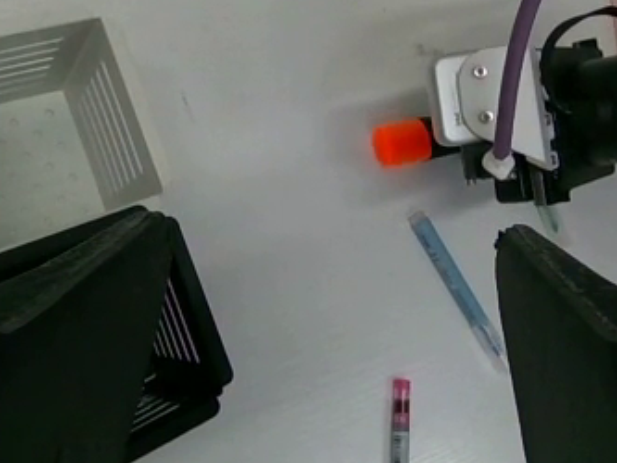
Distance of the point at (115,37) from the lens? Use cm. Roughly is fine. 28
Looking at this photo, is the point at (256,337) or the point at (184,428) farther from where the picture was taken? point at (256,337)
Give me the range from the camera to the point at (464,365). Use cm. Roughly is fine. 46
